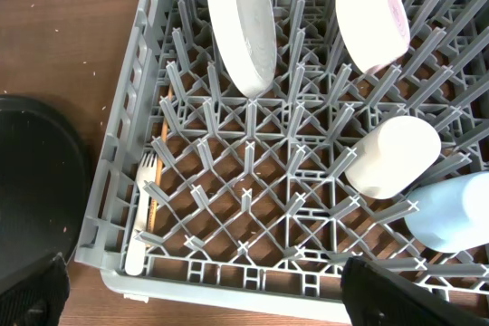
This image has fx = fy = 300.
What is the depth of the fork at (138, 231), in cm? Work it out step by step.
Physical span ≈ 15.9 cm
Endpoints: (133, 274), (148, 153)
Apparent span = √((148 - 133)² + (274 - 153)²) = 122 px
Distance = focal length × physical span / apparent span = 300 × 15.9 / 122 = 39.1 cm
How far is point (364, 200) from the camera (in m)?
0.354
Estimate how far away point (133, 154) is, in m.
0.391
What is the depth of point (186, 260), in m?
0.358
